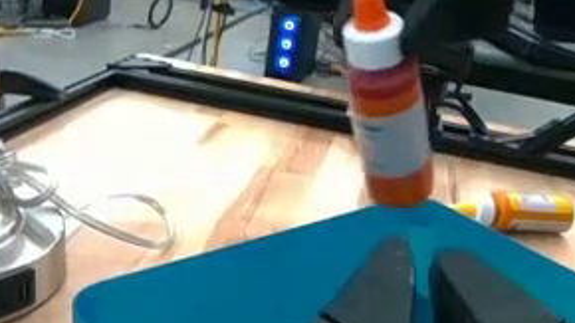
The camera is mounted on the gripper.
i need the depth for point (173, 276)
Answer in centimetres. Format: JSON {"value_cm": 34.4}
Point (104, 117) and point (141, 84): which is further from the camera? Format: JSON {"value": "point (141, 84)"}
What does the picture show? A robot gripper's view of a wooden table with a blue mat, an orange bottle held upright by a dark gripper, another bottle lying on its side, and a metallic object with a pale cable.
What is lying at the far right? A yellow-orange bottle on its side
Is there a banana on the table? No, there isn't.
Figure out the depth difference between point (106, 246) and the closer point (189, 296)
Answer in centimetres. Format: JSON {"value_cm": 17.0}
camera to the red-orange food coloring bottle near (389, 107) distance pls
Answer in centimetres. Format: JSON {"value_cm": 25.3}
